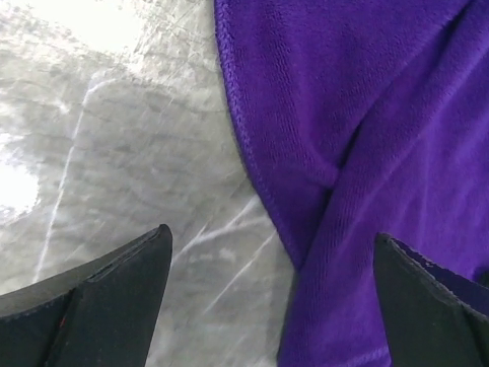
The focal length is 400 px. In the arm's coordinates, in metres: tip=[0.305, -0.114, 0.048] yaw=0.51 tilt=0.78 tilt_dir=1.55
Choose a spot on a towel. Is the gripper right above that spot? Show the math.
Towel: pixel (388, 70)
Where the gripper would land: (236, 213)
Offset right in the picture ≈ 0.063 m
Offset up in the picture ≈ 0.065 m
Picture right, in the arm's axes = (cos(yaw), sin(yaw)) = (cos(0.51), sin(0.51)) = (0.873, 0.488)
Picture up, in the arm's axes = (-sin(yaw), cos(yaw)) = (-0.488, 0.873)
Move = offset right · picture right + offset up · picture up = 0.063 · (0.873, 0.488) + 0.065 · (-0.488, 0.873) = (0.023, 0.087) m
Goal = tip + move = (0.305, -0.114) + (0.023, 0.087) = (0.328, -0.027) m
Distance to move = √(0.023² + 0.087²) = 0.090 m
Lined up (within 0.02 m)? 0.090 ≥ 0.02, so no
